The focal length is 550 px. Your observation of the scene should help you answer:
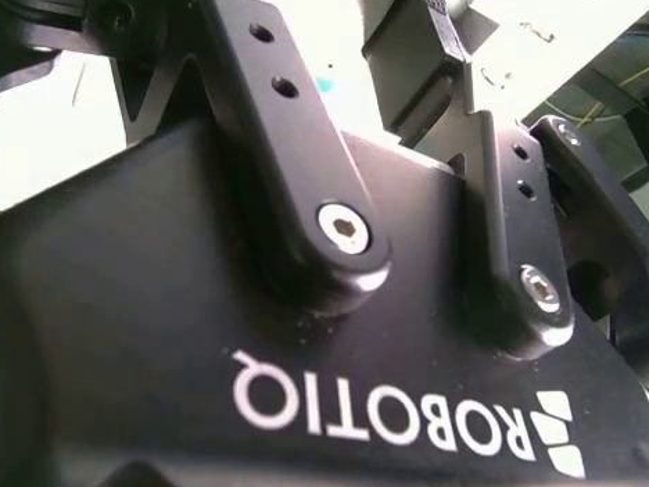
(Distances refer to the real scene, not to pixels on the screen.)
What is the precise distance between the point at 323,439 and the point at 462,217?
0.181 feet

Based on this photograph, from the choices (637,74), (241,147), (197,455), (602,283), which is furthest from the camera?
(637,74)

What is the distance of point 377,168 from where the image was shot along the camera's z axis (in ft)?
0.330

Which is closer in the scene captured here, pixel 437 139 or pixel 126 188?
pixel 126 188

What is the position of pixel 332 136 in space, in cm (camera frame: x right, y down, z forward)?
(0.1, -1.7, 8.7)

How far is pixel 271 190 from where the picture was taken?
0.075m

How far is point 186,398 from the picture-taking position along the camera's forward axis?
0.060m

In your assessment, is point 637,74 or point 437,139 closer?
point 437,139

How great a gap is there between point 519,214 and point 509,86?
1.190 ft

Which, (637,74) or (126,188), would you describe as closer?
(126,188)

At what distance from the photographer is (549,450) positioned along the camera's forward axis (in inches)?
3.18

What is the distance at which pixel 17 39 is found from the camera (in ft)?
0.364

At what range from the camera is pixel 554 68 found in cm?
41.5

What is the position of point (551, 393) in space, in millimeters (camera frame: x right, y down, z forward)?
(36, 24, 88)

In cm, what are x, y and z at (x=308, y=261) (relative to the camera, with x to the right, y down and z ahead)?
(-0.2, 0.2, 7.0)

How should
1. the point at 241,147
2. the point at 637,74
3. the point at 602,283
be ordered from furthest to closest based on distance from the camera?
the point at 637,74 → the point at 602,283 → the point at 241,147

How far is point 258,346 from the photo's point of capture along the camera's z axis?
68mm

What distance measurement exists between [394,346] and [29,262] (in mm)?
48

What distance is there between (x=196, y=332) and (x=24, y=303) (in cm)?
1.9

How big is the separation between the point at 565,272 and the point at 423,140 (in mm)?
55

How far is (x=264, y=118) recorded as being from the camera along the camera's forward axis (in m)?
0.081

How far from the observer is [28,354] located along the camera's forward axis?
56 millimetres

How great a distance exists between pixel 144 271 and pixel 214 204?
0.052ft
